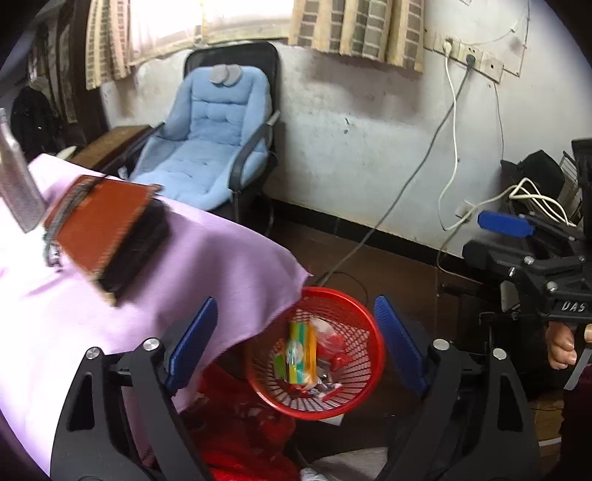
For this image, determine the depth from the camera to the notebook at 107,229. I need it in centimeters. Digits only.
11.0
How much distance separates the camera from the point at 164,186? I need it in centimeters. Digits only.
66.8
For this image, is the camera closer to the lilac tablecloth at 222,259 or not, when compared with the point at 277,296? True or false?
True
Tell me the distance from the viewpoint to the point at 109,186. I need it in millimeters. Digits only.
133
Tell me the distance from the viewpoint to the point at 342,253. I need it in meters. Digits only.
1.137
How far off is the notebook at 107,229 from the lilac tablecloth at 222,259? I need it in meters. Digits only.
0.098
